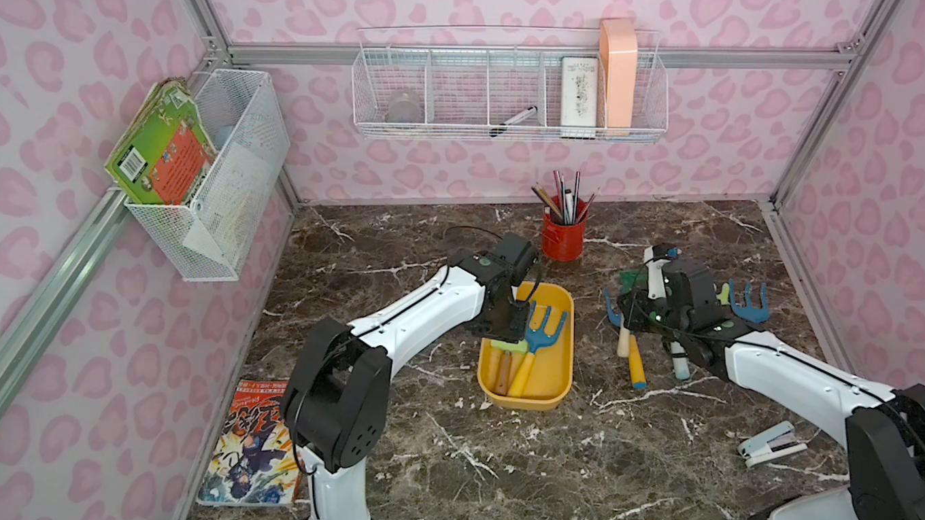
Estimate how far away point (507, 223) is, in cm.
119.6
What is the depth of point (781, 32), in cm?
95.6
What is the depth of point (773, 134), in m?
1.14
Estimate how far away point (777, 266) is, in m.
1.11
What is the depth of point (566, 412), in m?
0.90
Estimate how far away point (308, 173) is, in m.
1.21
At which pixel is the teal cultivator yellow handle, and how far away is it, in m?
(749, 311), 1.037 m
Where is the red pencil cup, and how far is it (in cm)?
(562, 232), 107.1 cm
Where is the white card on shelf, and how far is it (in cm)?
(580, 76), 93.7 cm
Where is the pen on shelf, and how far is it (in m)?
(530, 111), 1.007 m
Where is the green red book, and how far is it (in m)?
(164, 154), 0.734 m
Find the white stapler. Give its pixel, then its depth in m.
(781, 441), 0.847 m
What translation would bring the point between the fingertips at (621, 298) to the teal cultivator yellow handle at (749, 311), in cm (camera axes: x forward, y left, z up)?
12.4, -28.9, -4.0
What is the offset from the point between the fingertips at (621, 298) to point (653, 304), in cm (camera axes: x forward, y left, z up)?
-11.1, -2.6, 0.2
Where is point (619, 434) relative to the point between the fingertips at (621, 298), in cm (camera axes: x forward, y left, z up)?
-3.4, 1.0, -23.0
